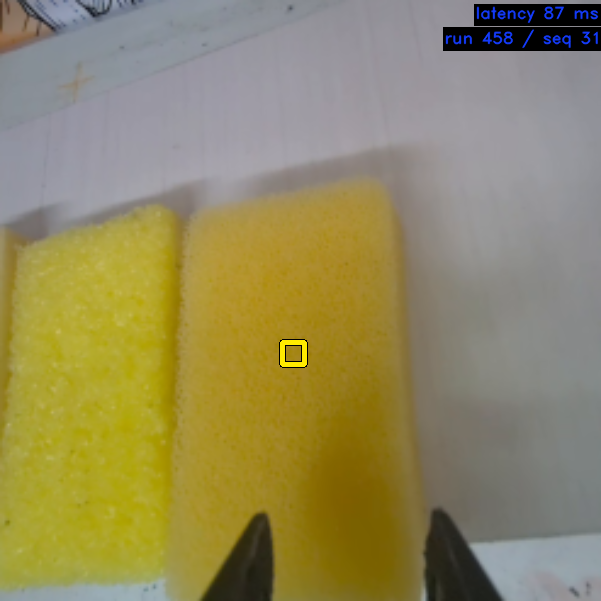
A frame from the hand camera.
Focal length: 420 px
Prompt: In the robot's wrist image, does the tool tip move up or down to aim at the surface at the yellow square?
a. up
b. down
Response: a.

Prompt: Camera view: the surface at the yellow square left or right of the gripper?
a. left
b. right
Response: a.

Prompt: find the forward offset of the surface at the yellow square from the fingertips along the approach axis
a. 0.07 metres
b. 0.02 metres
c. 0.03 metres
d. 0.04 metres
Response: d.

